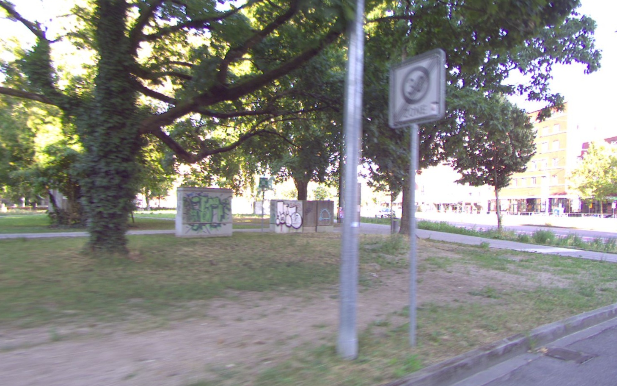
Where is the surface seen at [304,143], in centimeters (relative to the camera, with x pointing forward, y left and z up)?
(1387, 16, 156)

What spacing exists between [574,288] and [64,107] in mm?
10562

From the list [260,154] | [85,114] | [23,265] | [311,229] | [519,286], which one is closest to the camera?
[23,265]

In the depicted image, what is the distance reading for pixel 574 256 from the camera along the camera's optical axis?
512 inches

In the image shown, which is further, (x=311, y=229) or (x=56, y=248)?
(x=311, y=229)

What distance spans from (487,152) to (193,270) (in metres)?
19.2

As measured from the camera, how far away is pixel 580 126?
262ft

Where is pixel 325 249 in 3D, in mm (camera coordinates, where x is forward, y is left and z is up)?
(11437, -447, -1483)

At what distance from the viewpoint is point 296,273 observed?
8060mm

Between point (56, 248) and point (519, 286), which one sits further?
point (56, 248)

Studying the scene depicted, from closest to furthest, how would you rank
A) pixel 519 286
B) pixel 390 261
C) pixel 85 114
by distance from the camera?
pixel 519 286, pixel 85 114, pixel 390 261

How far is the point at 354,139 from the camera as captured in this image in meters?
4.12

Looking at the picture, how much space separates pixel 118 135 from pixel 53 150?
977 cm

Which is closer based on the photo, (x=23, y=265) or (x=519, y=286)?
(x=23, y=265)

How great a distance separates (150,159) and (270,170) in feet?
22.0

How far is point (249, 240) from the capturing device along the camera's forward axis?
13.1 metres

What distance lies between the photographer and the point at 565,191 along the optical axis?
79.3 m

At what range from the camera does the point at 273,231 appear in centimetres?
1669

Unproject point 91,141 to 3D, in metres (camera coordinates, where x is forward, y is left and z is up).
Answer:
(8.06, 4.31, 0.98)

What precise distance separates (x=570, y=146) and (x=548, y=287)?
8323 centimetres

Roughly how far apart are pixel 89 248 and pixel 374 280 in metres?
5.66

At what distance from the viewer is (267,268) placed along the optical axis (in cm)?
846

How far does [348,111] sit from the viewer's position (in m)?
4.12
